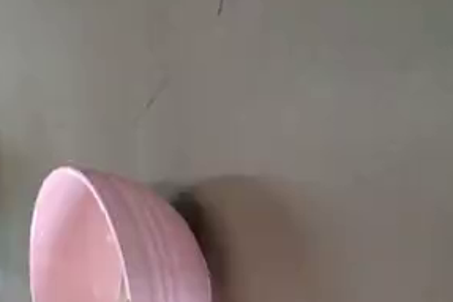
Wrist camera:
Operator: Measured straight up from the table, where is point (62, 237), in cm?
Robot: 4.3 cm
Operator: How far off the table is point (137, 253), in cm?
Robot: 5.0 cm
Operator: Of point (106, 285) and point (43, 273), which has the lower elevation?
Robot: Point (106, 285)
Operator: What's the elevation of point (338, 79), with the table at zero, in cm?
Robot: 0.0 cm
